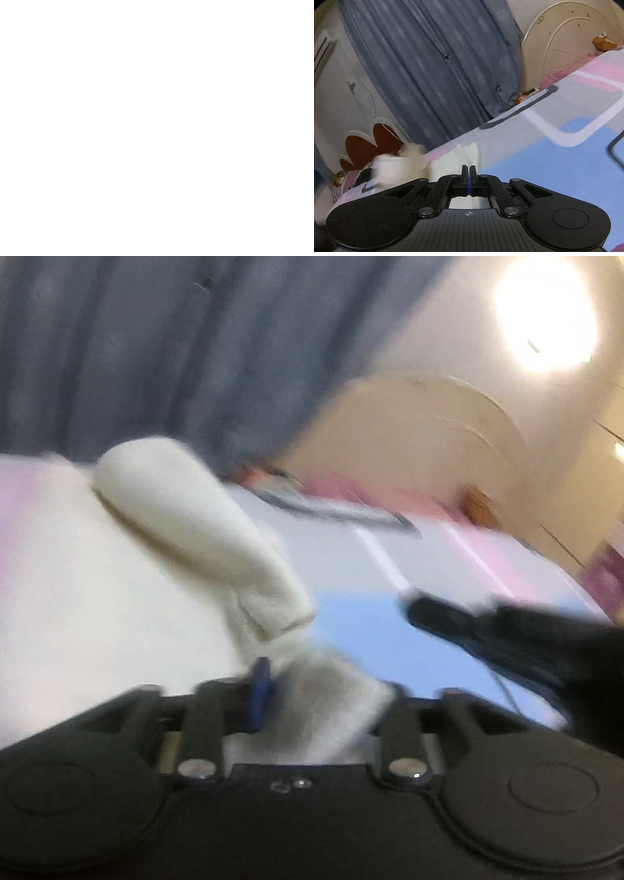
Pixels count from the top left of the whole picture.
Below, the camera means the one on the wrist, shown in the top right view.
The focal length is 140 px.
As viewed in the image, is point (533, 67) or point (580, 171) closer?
point (580, 171)

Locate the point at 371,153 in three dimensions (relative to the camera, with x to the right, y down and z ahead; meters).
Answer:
(-1.108, 0.213, 1.367)

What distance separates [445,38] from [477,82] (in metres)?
0.440

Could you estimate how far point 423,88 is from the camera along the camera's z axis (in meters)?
1.091

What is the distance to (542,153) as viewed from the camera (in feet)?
0.730

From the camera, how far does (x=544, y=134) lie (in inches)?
9.90

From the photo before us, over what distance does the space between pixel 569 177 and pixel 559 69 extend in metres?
1.284

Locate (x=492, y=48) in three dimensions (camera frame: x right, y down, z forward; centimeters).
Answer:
(18.1, -63.8, 93.5)

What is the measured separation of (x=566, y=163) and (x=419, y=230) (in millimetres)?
215

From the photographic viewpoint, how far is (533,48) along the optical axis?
95.2 centimetres

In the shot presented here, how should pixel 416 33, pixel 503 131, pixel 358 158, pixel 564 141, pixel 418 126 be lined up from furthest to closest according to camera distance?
pixel 358 158 > pixel 418 126 > pixel 416 33 > pixel 503 131 > pixel 564 141

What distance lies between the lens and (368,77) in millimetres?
1006

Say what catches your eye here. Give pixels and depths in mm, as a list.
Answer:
- red scalloped headboard (366,147): 1346 mm

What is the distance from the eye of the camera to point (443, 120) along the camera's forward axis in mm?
1216

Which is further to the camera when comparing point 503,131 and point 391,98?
point 391,98

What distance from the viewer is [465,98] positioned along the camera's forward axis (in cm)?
119.1

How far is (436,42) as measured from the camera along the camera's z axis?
0.937 metres

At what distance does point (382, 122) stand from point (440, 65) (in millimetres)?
782
